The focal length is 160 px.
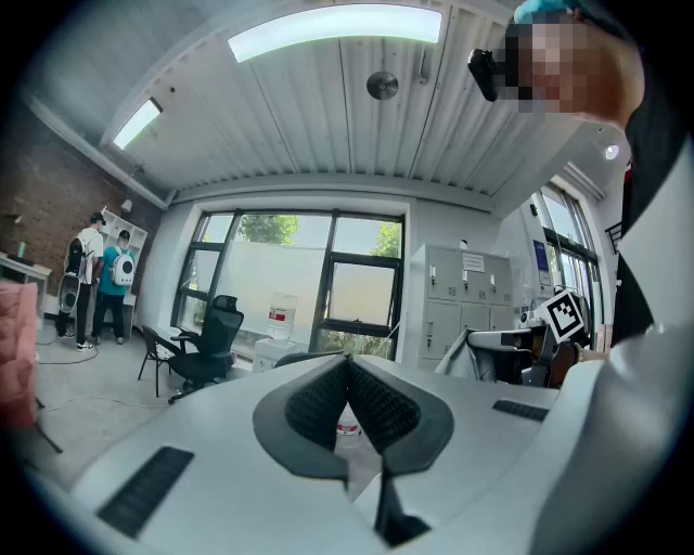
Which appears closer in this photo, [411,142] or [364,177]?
[411,142]

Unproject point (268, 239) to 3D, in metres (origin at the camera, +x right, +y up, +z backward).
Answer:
(-1.257, 0.593, -2.438)

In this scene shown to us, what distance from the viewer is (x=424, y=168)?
1753 mm

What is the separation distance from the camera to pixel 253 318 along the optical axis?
2.18m

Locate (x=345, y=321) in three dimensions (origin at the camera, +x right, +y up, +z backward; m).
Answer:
(-0.023, -0.586, -2.068)

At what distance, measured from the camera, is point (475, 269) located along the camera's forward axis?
1.24 meters

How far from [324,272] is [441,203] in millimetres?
1848

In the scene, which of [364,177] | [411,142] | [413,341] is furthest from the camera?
[364,177]

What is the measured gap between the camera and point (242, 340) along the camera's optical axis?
2.14 meters

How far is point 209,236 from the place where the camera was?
2.63 metres

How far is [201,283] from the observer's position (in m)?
2.42

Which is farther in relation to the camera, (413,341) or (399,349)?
(399,349)

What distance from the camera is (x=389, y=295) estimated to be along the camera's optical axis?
7.010 feet

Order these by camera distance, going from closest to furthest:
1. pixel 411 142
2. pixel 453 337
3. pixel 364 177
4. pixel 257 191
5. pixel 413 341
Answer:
pixel 453 337 → pixel 413 341 → pixel 411 142 → pixel 364 177 → pixel 257 191

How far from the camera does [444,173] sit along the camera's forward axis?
1753 mm

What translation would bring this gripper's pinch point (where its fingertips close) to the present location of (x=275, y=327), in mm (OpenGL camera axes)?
(-680, -438, -1331)

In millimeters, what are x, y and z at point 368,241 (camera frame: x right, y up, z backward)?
(298, 498, -2291)

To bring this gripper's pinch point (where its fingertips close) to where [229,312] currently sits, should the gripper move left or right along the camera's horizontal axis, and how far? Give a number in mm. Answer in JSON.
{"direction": "left", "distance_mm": 1393}

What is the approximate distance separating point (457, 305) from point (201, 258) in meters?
3.96

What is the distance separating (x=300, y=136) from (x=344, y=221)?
1.28m

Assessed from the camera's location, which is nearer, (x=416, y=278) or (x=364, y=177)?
(x=416, y=278)

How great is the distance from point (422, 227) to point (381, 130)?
3.961 ft

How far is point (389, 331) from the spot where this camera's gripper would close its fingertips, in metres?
1.92

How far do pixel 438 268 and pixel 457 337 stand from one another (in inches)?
23.32

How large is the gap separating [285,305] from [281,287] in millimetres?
791

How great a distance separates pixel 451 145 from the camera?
1353 mm

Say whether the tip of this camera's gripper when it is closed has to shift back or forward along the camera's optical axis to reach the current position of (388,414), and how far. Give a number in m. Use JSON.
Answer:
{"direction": "back", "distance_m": 0.045}
